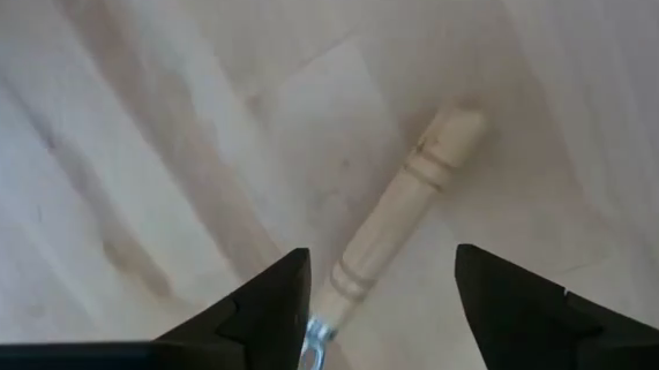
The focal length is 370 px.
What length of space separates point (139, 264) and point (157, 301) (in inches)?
0.85

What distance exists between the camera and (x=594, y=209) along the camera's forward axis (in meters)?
0.127

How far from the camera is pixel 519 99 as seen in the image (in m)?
0.122

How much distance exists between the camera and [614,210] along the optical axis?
12.5 centimetres

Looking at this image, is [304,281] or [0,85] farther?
[0,85]

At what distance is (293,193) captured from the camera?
152mm

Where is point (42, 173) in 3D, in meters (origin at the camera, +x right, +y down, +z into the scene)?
(-0.135, -0.005, 0.180)

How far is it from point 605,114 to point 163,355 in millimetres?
138

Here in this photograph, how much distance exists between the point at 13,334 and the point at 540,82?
0.996 ft

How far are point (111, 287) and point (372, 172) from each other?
0.151 metres

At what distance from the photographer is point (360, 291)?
0.469 ft

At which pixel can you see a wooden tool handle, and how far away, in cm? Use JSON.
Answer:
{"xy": [403, 209], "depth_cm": 13.2}

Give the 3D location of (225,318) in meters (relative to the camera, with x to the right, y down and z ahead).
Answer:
(-0.018, 0.023, 0.065)

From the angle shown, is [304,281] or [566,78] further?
[566,78]

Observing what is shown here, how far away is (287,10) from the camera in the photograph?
130 millimetres

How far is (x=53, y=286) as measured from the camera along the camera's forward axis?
20.4cm

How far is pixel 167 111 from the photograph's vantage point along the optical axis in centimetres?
15.4

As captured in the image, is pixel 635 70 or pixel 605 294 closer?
pixel 635 70
